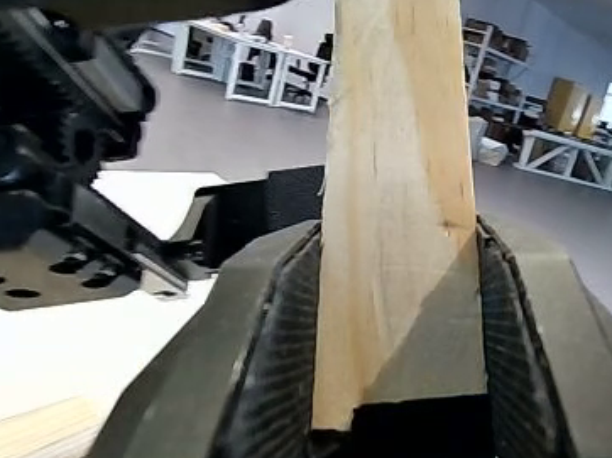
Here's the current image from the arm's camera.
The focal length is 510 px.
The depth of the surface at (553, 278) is 0.06 metres.
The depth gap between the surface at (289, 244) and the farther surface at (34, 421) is 0.28 metres.
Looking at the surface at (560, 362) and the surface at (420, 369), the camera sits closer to the surface at (560, 362).
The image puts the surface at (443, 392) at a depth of 0.08 metres.
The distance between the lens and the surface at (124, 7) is 0.08 metres.
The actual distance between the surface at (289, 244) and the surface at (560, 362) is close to 0.05 metres.
